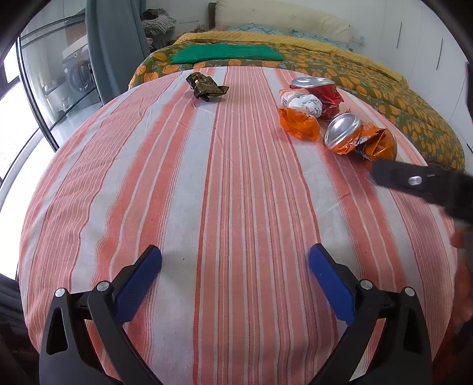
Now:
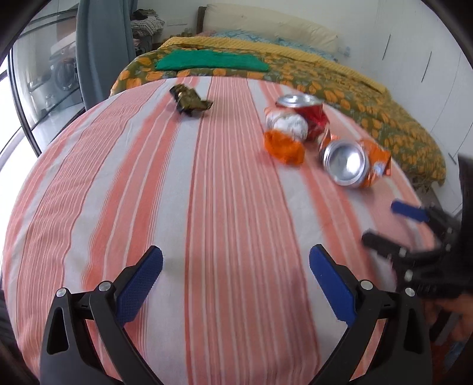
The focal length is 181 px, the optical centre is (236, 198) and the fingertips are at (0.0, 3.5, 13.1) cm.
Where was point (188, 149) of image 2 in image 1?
[205, 130]
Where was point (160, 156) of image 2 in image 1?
[179, 136]
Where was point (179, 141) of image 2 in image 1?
[196, 123]
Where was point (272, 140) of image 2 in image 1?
[286, 116]
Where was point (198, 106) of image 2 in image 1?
[215, 91]
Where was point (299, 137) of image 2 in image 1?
[313, 114]
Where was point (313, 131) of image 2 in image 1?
[328, 110]
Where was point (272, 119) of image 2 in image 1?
[286, 99]
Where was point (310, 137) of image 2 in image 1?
[326, 115]
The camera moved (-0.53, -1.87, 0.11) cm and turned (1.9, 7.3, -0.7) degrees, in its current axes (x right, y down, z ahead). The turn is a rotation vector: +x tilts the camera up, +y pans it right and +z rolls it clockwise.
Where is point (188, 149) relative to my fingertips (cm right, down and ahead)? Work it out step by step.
Same point in image 1: (205, 130)
Lens distortion: too large to triangulate
Depth ≈ 18.9 cm
Right of the camera ≈ -5.3 cm
Down from the camera ≈ -5.3 cm
From the fingertips = (right, down, depth) - fingertips = (-5.3, -5.3, 18.9) - (0.0, 3.5, 13.1) = (-5.3, -8.8, 5.8) cm
Would the fingertips close on that exact spot? no
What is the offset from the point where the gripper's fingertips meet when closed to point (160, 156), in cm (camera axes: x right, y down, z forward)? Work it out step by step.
Same point in image 1: (179, 136)
Lens distortion: too large to triangulate
Depth ≈ 17.8 cm
Right of the camera ≈ -8.0 cm
Down from the camera ≈ -4.4 cm
From the fingertips = (right, down, depth) - fingertips = (-8.0, -4.4, 17.8) - (0.0, 3.5, 13.1) = (-8.0, -7.9, 4.7) cm
Would the fingertips close on that exact spot? no
